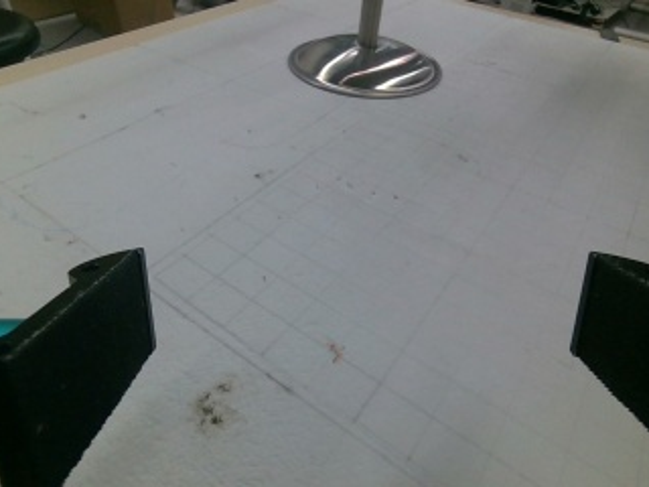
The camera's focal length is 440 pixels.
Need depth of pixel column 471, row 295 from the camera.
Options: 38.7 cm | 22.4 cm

22.4 cm

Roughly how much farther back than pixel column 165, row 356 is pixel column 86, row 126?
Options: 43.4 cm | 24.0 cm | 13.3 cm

13.3 cm

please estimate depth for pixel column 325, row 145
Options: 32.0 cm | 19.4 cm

32.0 cm

